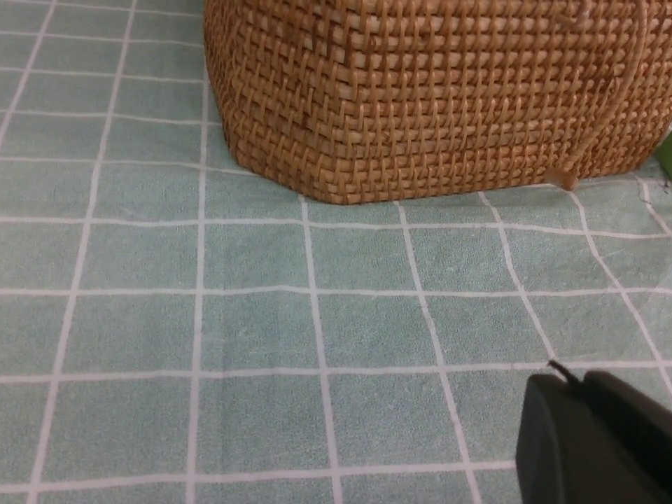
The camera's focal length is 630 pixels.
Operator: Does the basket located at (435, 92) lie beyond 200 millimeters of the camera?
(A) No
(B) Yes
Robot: B
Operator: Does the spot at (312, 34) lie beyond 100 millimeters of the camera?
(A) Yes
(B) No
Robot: A
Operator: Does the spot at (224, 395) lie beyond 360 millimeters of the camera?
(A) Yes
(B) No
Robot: B
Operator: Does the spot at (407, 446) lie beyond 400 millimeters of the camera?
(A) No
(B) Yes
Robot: A
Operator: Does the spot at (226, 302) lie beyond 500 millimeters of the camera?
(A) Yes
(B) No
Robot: B
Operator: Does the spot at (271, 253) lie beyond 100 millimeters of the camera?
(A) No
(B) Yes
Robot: B
